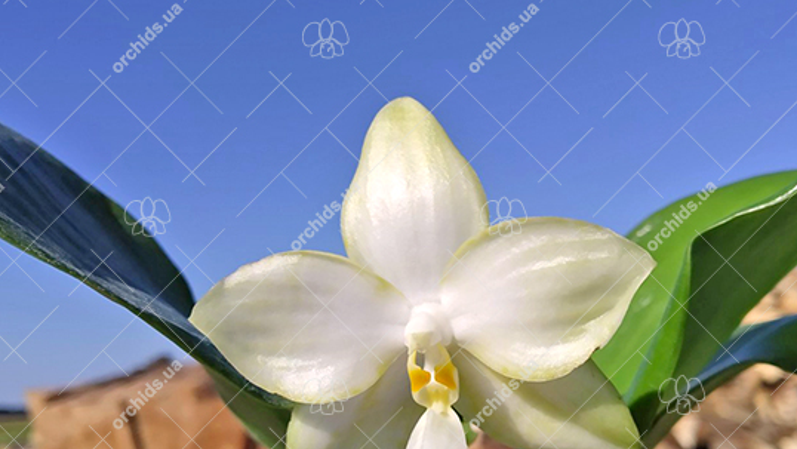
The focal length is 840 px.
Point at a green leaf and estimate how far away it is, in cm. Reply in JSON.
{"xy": [618, 363], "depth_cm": 15.1}
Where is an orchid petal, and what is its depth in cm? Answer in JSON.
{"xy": [305, 325], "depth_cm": 11.5}
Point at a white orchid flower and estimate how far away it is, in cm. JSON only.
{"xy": [431, 325], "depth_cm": 11.7}
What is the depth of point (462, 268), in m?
0.116
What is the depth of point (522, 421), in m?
0.122
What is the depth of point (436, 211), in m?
0.117
